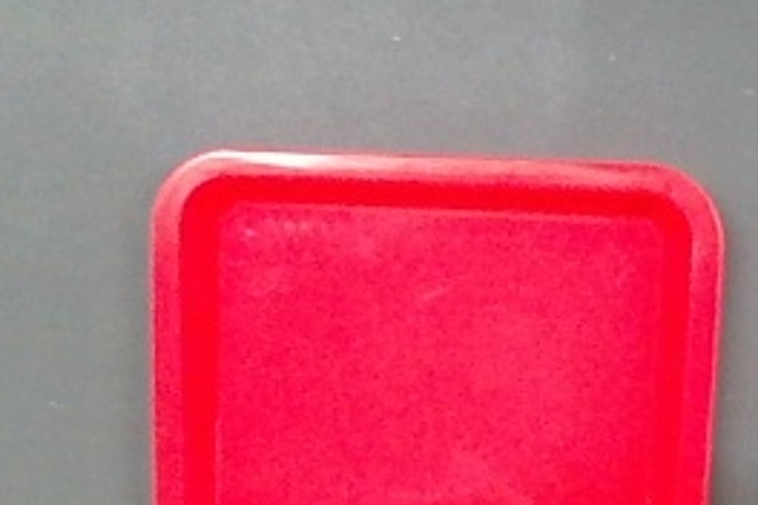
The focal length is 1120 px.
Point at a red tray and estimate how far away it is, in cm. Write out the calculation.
Pixel: (434, 365)
Opposite edges: (156, 485), (704, 503)
Size in the image = √((704 − 156)² + (503 − 485)²) = 548 px
Real size ≈ 26.8 cm
Distance from the camera = focal length × real size ÷ size in the image = 1120 × 26.8 ÷ 548 = 54.8 cm
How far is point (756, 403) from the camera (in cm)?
54.5
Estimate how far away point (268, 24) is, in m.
0.531
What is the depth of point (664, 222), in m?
0.527
